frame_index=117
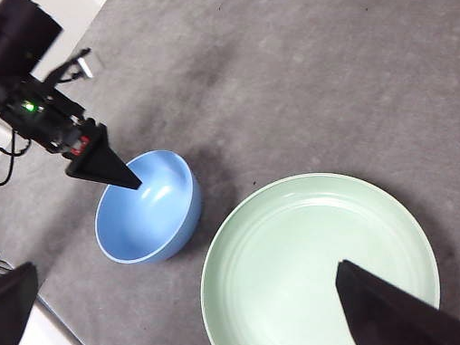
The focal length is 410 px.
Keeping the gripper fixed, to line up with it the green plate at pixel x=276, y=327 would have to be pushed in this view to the left.
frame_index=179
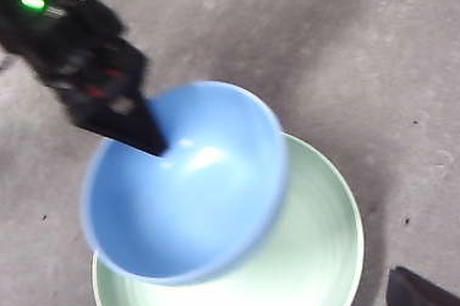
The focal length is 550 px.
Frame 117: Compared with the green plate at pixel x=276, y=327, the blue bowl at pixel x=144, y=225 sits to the left in the photo.
